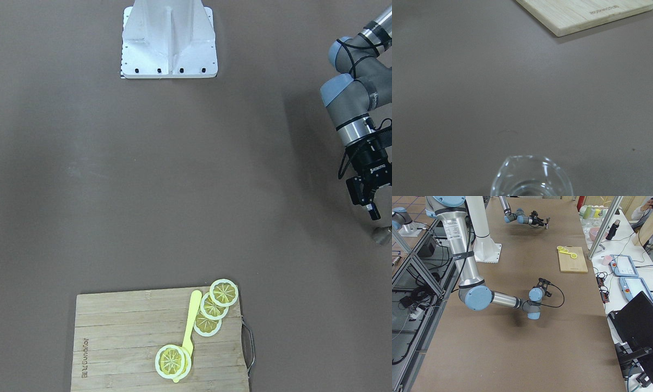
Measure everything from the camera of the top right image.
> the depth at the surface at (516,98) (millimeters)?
250 mm
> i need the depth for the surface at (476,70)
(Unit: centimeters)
29.3 cm
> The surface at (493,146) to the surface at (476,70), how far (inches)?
5.4 in
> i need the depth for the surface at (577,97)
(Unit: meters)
0.247 m
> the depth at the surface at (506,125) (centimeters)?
22.3 cm
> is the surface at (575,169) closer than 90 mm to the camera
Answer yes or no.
no
